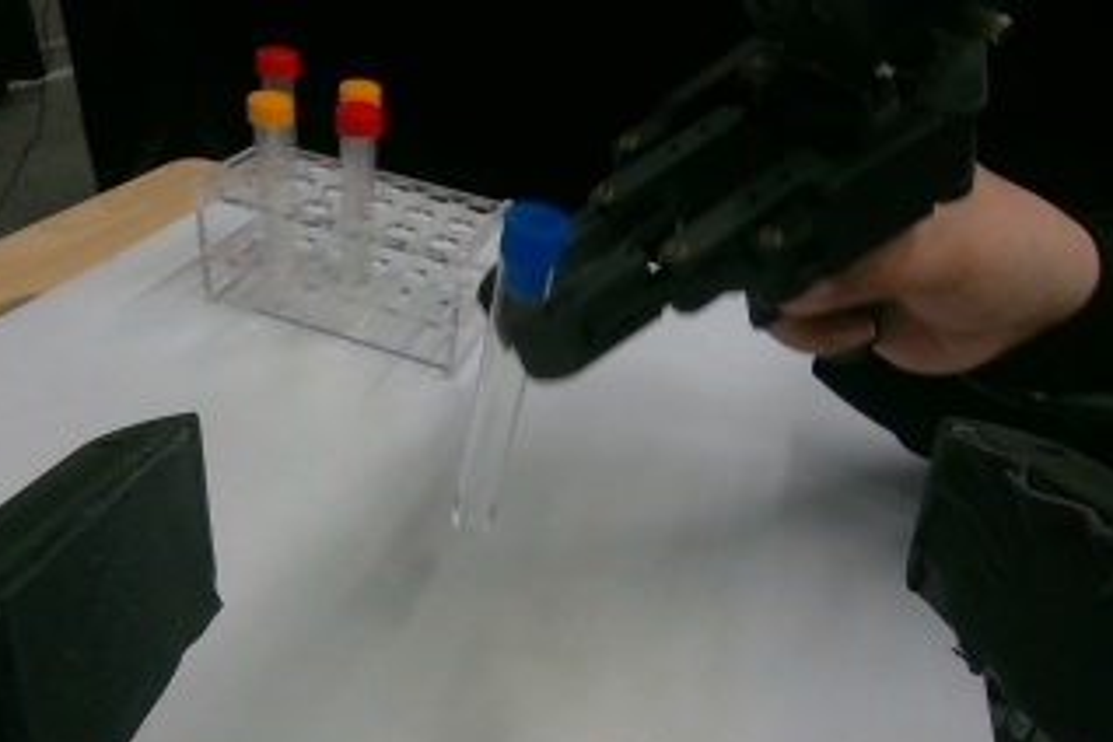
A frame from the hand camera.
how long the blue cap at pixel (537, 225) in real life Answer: Around 0.026 m, longest side.
